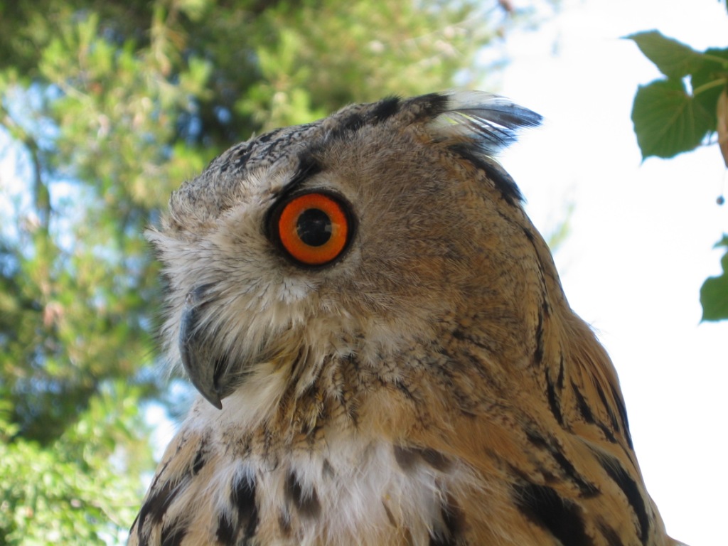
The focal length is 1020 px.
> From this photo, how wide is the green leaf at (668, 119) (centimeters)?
5.5
